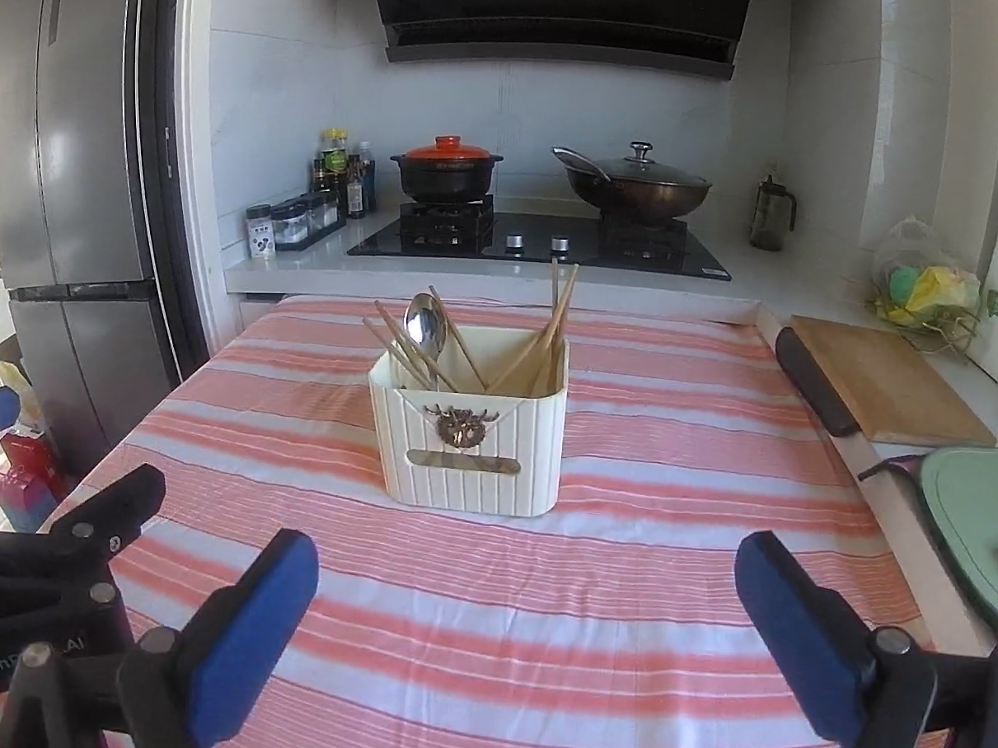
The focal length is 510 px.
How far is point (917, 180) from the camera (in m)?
0.727
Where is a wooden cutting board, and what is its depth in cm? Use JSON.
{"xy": [887, 386], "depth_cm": 52.2}
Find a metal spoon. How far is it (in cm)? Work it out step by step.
Location: (425, 327)
Edges: (412, 299), (440, 355)
Size in pixels = sqrt((440 - 412)^2 + (355 - 299)^2) = 63 px
Physical size ≈ 6.1 cm
Distance = focal length * physical size / size in pixels = 510 * 6.1 / 63 = 49.4 cm
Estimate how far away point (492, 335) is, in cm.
49.4
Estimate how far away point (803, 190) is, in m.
1.042
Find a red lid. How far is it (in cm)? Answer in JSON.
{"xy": [448, 148], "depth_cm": 101.7}
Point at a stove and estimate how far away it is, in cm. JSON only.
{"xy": [430, 230], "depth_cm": 105.5}
